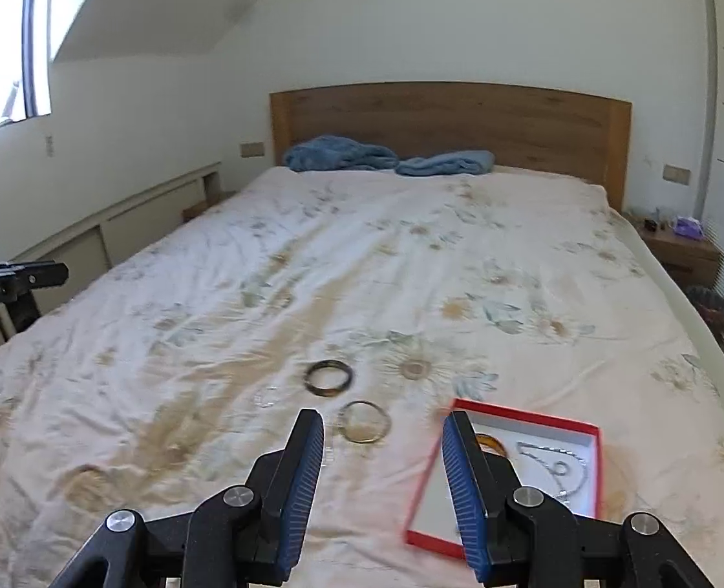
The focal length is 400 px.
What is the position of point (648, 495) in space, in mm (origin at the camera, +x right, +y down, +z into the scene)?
(346, 240, 343)

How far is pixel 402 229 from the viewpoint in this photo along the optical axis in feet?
3.847

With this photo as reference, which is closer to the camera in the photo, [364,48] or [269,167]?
[364,48]

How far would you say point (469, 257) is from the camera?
997mm

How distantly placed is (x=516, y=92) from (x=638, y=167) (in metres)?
0.738

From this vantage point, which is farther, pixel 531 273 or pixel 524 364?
pixel 531 273

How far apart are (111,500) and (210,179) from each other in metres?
2.258

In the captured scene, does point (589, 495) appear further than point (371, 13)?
No

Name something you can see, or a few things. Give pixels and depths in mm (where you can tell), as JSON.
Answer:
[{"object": "red jewelry box", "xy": [426, 537], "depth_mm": 338}, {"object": "thin gold bangle", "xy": [365, 423]}, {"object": "dark bangle", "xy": [330, 379]}]

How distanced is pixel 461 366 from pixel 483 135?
4.946 feet

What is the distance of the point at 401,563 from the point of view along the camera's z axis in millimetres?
336

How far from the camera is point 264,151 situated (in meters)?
2.228

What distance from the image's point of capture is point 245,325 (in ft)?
2.490

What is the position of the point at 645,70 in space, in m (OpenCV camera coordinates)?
(1.352, -1.131, 1.346)

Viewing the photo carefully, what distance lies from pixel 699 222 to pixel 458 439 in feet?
6.737

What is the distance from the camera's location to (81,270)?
1504mm

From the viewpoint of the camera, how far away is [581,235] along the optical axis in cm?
114.5

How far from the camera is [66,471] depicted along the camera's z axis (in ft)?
1.362
